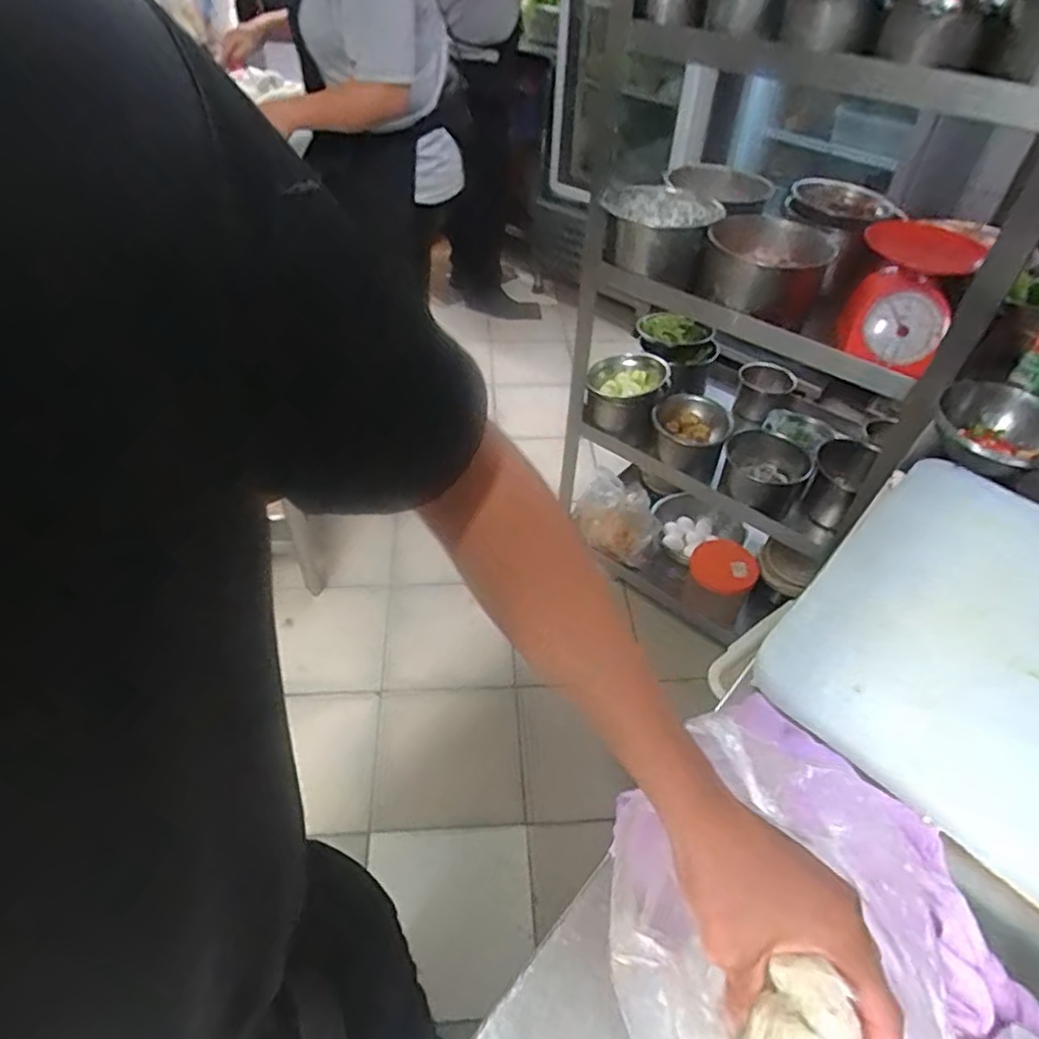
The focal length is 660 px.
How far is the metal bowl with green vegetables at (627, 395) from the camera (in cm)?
138.3
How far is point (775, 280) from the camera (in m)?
1.011
